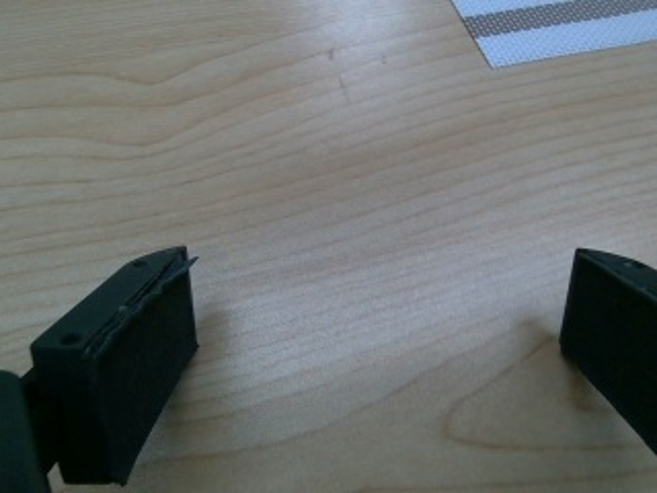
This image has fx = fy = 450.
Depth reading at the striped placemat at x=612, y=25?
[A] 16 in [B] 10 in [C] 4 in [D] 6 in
[D] 6 in
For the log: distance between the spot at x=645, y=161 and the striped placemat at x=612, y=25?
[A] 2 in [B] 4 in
[A] 2 in
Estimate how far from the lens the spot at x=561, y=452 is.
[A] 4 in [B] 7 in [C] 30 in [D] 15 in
[A] 4 in
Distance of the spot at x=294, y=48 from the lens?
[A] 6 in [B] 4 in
[A] 6 in
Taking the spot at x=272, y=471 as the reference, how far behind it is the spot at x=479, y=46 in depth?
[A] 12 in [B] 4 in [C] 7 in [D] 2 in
[D] 2 in
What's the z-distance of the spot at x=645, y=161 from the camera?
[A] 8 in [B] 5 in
[B] 5 in
